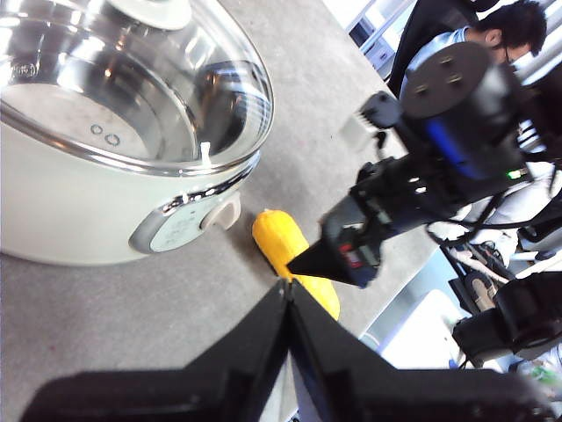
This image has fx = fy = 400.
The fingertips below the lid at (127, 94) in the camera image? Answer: Yes.
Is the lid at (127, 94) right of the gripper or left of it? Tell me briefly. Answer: Easy: left.
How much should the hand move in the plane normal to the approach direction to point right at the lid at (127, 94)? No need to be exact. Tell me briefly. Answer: Move the gripper 15 centimetres left and 4 centimetres up.
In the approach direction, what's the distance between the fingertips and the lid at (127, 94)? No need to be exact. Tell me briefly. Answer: 28 centimetres forward.
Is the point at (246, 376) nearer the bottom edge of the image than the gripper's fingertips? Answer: Yes.
